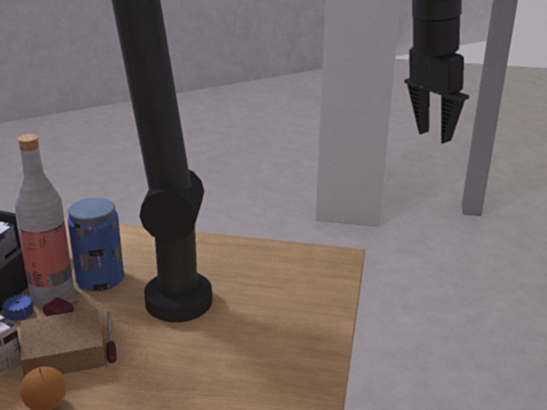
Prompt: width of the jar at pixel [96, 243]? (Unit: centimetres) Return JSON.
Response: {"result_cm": 8.3}

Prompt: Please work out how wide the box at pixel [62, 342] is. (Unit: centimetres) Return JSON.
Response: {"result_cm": 11.8}

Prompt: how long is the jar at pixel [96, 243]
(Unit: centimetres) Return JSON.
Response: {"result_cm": 16.5}

